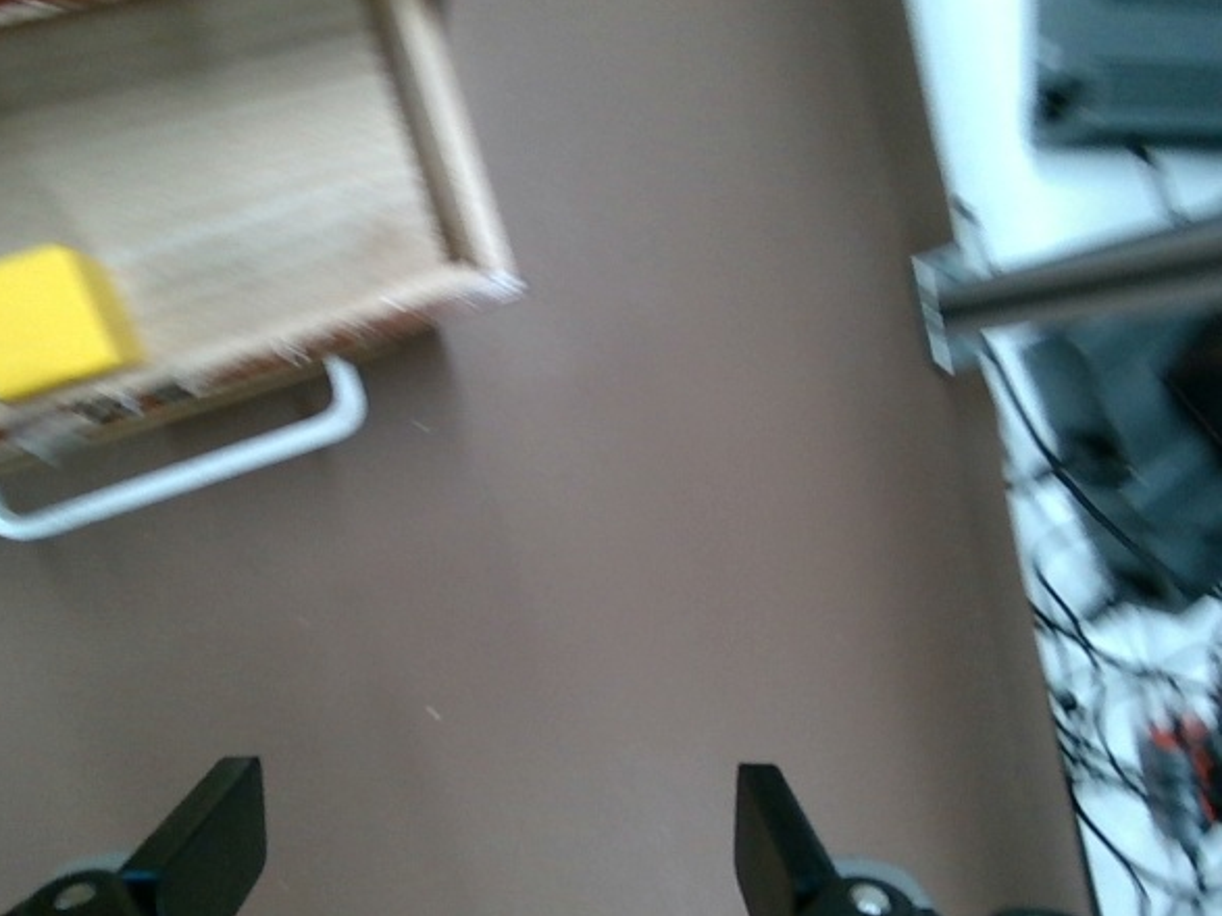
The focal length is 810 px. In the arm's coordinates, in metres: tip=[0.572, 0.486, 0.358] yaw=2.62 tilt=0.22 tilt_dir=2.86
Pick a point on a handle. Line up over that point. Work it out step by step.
Handle: pixel (173, 477)
Where the gripper would land: (420, 547)
Error right in the image ≈ -0.123 m
Error up in the image ≈ 0.053 m
Image right, in the arm's axes = (cos(yaw), sin(yaw)) = (cos(2.62), sin(2.62)) = (-0.867, 0.498)
Image up, in the arm's axes = (-sin(yaw), cos(yaw)) = (-0.498, -0.867)
Move = error right × image right + error up × image up = -0.123 × (-0.867, 0.498) + 0.053 × (-0.498, -0.867) = (0.080, -0.107) m
Goal = tip + move = (0.572, 0.486) + (0.080, -0.107) = (0.652, 0.379) m
Distance to move = √(0.080² + (-0.107)²) = 0.134 m
Lined up to begin with (within 0.02 m)? 0.134 ≥ 0.02, so no
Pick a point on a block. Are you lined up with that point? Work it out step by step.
Block: pixel (32, 321)
Where the gripper would land: (420, 547)
Error right in the image ≈ -0.155 m
Error up in the image ≈ 0.117 m
Image right, in the arm's axes = (cos(yaw), sin(yaw)) = (cos(2.62), sin(2.62)) = (-0.867, 0.498)
Image up, in the arm's axes = (-sin(yaw), cos(yaw)) = (-0.498, -0.867)
Move = error right × image right + error up × image up = -0.155 × (-0.867, 0.498) + 0.117 × (-0.498, -0.867) = (0.076, -0.179) m
Goal = tip + move = (0.572, 0.486) + (0.076, -0.179) = (0.648, 0.307) m
Distance to move = √(0.076² + (-0.179)²) = 0.194 m
Lined up (within 0.02 m)? 0.194 ≥ 0.02, so no
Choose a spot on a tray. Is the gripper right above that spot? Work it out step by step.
Tray: pixel (223, 165)
Where the gripper would land: (420, 547)
Error right in the image ≈ -0.091 m
Error up in the image ≈ 0.197 m
Image right, in the arm's axes = (cos(yaw), sin(yaw)) = (cos(2.62), sin(2.62)) = (-0.867, 0.498)
Image up, in the arm's axes = (-sin(yaw), cos(yaw)) = (-0.498, -0.867)
Move = error right × image right + error up × image up = -0.091 × (-0.867, 0.498) + 0.197 × (-0.498, -0.867) = (-0.019, -0.216) m
Goal = tip + move = (0.572, 0.486) + (-0.019, -0.216) = (0.553, 0.270) m
Distance to move = √((-0.019)² + (-0.216)²) = 0.217 m
Lined up (within 0.02 m)? 0.217 ≥ 0.02, so no
